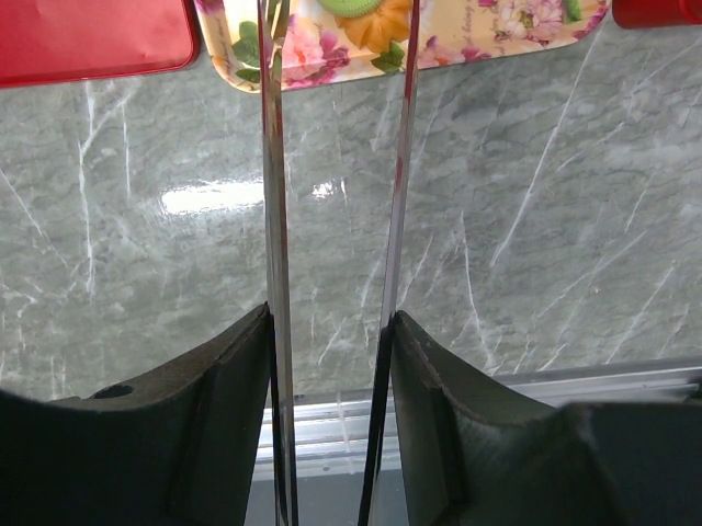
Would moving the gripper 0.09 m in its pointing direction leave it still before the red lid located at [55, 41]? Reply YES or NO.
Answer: YES.
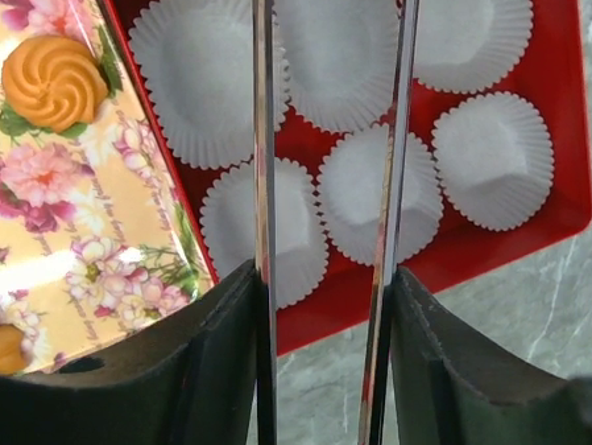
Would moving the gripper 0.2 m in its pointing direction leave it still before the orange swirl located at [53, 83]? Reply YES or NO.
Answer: NO.
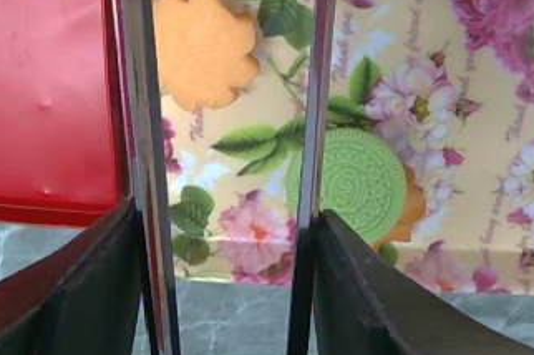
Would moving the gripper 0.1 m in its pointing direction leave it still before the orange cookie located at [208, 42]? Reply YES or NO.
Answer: NO.
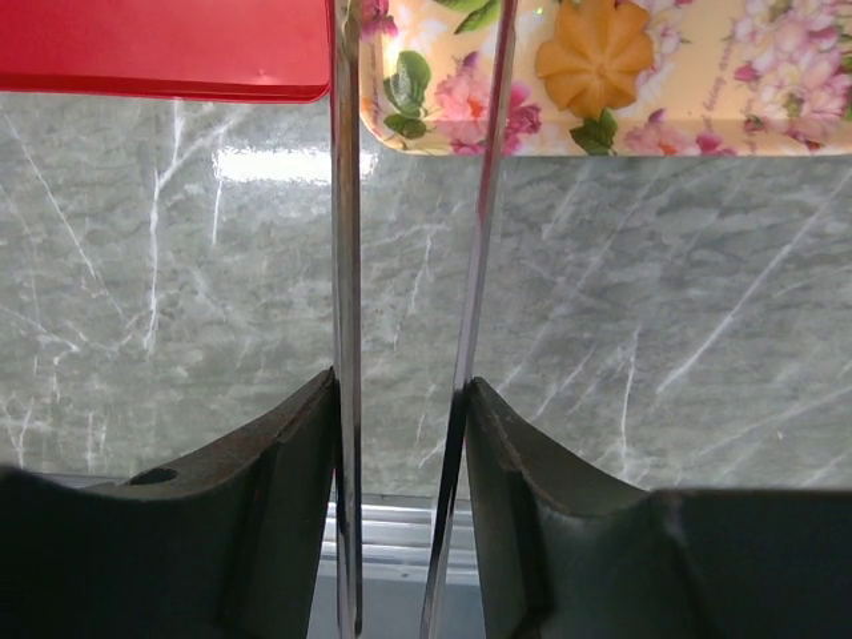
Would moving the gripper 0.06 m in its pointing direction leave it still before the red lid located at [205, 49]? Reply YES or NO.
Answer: YES.
